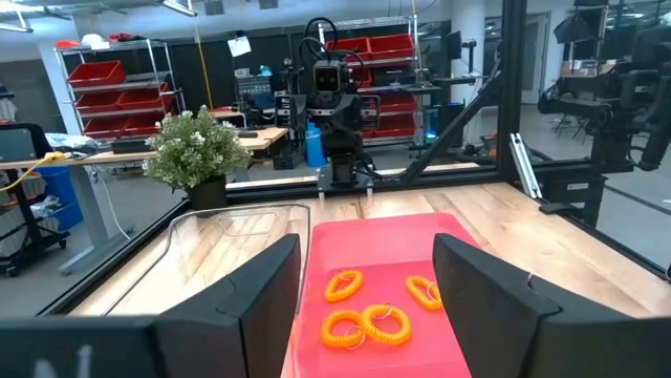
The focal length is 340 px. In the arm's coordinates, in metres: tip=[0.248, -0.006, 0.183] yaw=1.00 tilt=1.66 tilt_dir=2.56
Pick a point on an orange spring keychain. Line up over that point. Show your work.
Orange spring keychain: pixel (337, 294)
Where the gripper would land: below the image
Error right in the image ≈ -0.025 m
Error up in the image ≈ 0.262 m
Image right, in the arm's axes = (cos(yaw), sin(yaw)) = (cos(1.00), sin(1.00)) = (0.540, 0.841)
Image up, in the arm's axes = (-sin(yaw), cos(yaw)) = (-0.841, 0.540)
Move = error right × image right + error up × image up = -0.025 × (0.540, 0.841) + 0.262 × (-0.841, 0.540) = (-0.234, 0.120) m
Goal = tip + move = (0.248, -0.006) + (-0.234, 0.120) = (0.014, 0.114) m
Length of the move = √((-0.234)² + 0.120²) = 0.263 m
Lined up before the move (within 0.02 m)? 0.263 ≥ 0.02, so no
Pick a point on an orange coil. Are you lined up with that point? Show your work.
Orange coil: pixel (375, 310)
Where the gripper would land: below the image
Error right in the image ≈ 0.019 m
Error up in the image ≈ 0.225 m
Image right, in the arm's axes = (cos(yaw), sin(yaw)) = (cos(1.00), sin(1.00)) = (0.540, 0.841)
Image up, in the arm's axes = (-sin(yaw), cos(yaw)) = (-0.841, 0.540)
Move = error right × image right + error up × image up = 0.019 × (0.540, 0.841) + 0.225 × (-0.841, 0.540) = (-0.179, 0.137) m
Goal = tip + move = (0.248, -0.006) + (-0.179, 0.137) = (0.069, 0.131) m
Length of the move = √((-0.179)² + 0.137²) = 0.225 m
Lined up (within 0.02 m)? 0.225 ≥ 0.02, so no
